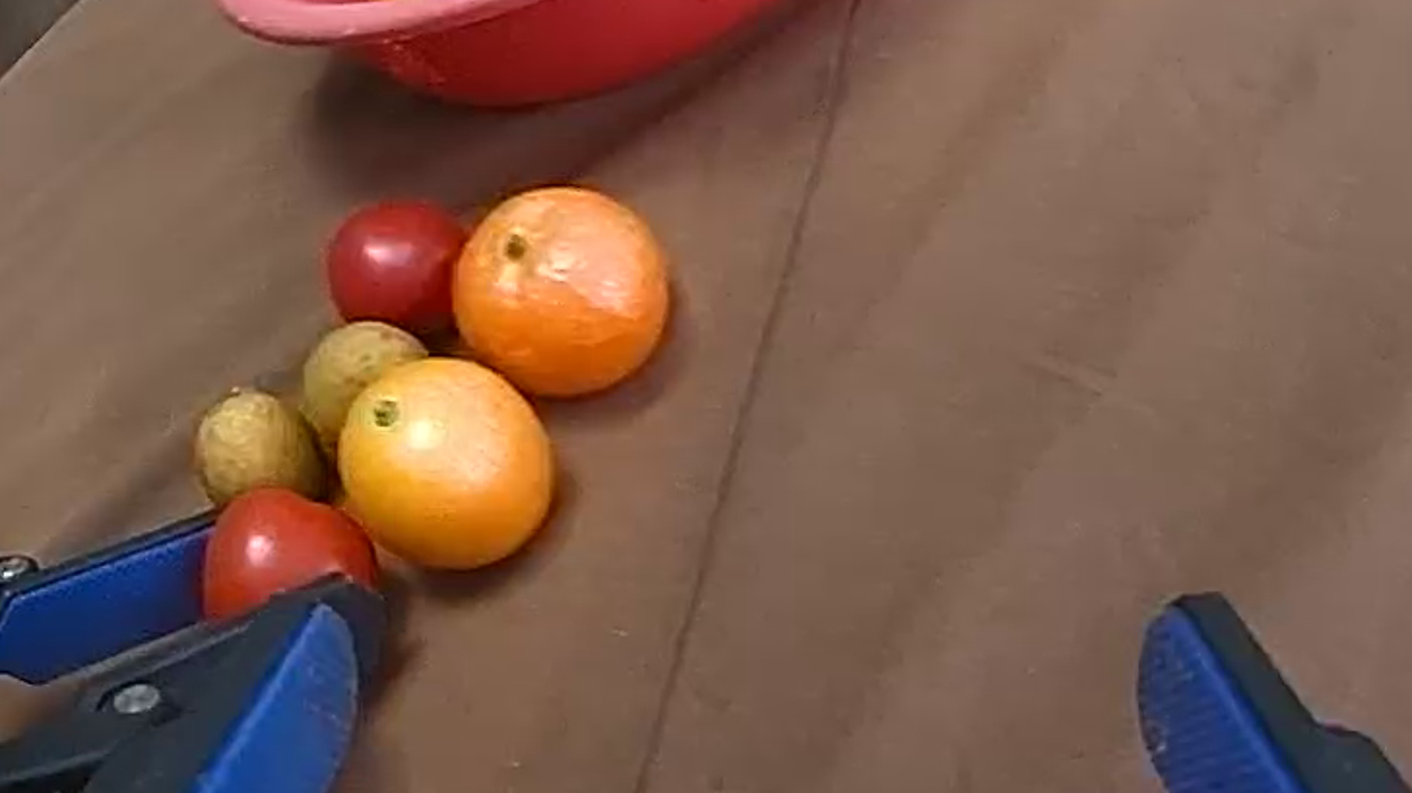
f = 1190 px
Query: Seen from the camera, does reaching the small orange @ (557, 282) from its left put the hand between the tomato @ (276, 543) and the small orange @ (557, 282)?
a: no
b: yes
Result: b
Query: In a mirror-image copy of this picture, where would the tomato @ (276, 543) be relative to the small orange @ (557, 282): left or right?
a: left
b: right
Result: b
